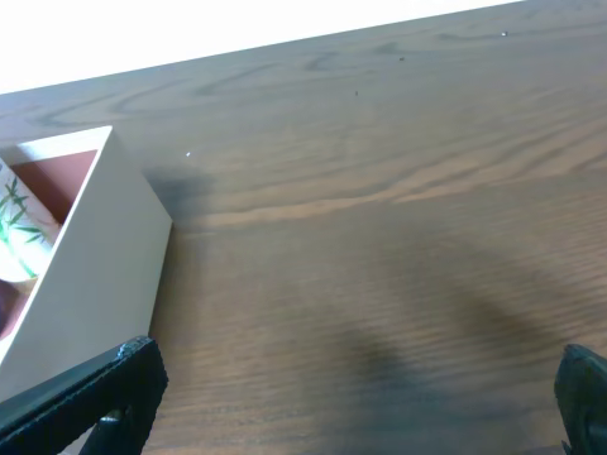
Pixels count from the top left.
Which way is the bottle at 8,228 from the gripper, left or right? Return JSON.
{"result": "left"}
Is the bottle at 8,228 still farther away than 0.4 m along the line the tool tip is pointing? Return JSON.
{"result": false}
